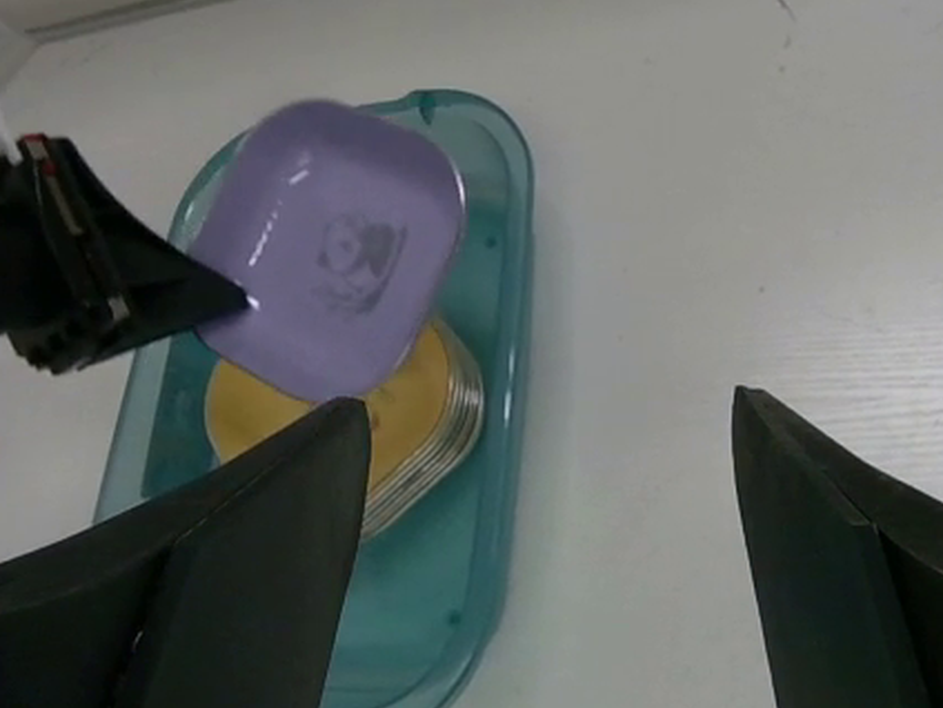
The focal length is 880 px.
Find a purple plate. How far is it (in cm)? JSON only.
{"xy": [336, 217], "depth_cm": 47.1}
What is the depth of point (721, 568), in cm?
45.2
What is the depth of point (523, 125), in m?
0.61
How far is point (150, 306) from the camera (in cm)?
41.8
